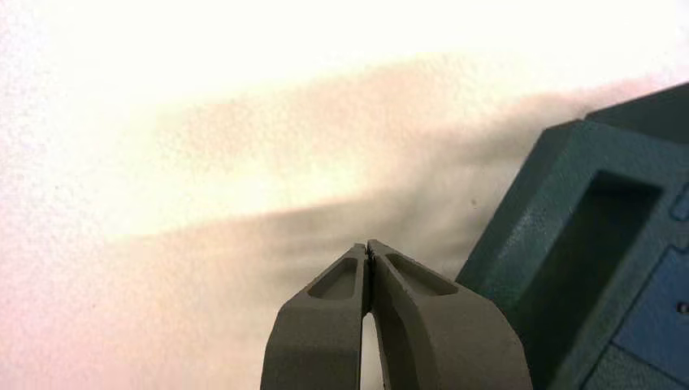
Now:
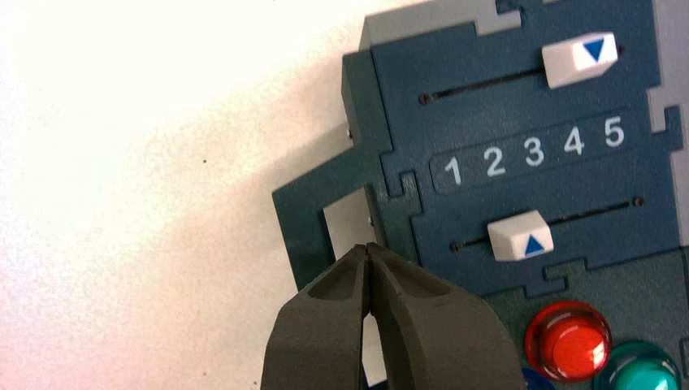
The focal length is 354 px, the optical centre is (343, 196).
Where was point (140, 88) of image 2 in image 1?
[446, 118]
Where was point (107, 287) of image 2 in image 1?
hidden
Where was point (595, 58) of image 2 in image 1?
out of view
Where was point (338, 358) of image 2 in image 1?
on the gripper
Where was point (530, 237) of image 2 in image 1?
out of view
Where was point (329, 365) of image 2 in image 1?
on the gripper
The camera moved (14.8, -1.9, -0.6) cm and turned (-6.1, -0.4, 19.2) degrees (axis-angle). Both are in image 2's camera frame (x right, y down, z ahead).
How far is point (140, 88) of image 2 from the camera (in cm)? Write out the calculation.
Match in image 1: (446, 118)
Lens distortion: small
With the camera's turn undone = (446, 118) rotated by (6.1, 0.4, -19.2) degrees = (413, 46)
Disparity in x = 413 - 140 = 273 px
Pixels from centre = 413 - 343 = 70 px
Depth = (focal length * move right - pixels from centre * move ahead) / disparity = (354 * 14.8 - 70 * (-0.6)) / 273 = (5239.2 - (-42)) / 273 = 5281.2 / 273 = 19.3 cm
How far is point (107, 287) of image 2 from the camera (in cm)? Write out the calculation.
Match in image 1: hidden, so can't triangulate
Depth by eye ≈ 20.9 cm
